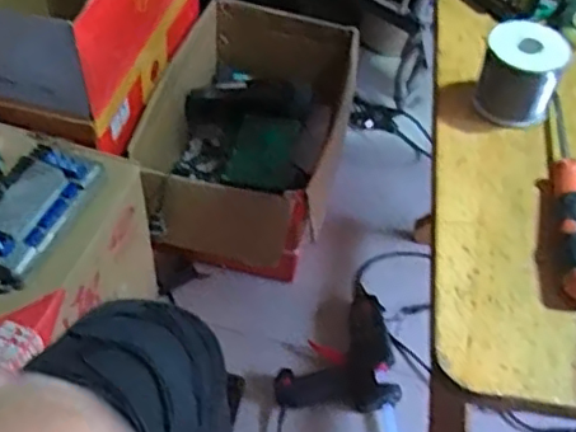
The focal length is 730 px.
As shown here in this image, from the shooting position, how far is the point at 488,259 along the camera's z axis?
0.44 m

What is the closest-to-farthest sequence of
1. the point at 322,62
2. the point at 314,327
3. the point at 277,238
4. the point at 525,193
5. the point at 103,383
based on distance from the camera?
the point at 103,383
the point at 525,193
the point at 277,238
the point at 314,327
the point at 322,62

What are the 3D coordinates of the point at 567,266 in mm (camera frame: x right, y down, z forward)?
(156, 28, 418)

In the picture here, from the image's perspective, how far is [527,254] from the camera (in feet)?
1.45

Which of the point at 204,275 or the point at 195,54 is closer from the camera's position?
the point at 204,275

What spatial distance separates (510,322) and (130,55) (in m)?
0.68

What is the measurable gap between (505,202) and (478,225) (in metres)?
0.03

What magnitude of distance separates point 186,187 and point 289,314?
27.1cm

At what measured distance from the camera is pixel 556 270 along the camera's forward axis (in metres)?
0.42

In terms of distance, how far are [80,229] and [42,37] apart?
0.758 feet

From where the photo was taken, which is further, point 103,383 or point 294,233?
point 294,233

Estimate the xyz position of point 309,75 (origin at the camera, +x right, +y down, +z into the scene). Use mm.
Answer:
(34, -228, 1176)

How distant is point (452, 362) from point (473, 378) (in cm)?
1.3

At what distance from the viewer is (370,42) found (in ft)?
4.30

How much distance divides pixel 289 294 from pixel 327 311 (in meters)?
0.06

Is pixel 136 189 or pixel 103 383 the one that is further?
pixel 136 189

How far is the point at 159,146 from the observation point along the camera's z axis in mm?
1096

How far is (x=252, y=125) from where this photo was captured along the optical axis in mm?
1128

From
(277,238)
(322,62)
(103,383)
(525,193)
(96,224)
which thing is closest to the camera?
(103,383)

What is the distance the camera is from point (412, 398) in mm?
947

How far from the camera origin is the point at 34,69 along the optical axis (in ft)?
2.76

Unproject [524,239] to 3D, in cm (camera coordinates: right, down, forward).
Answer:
(14.2, 1.4, 45.0)

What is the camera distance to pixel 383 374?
0.96 metres
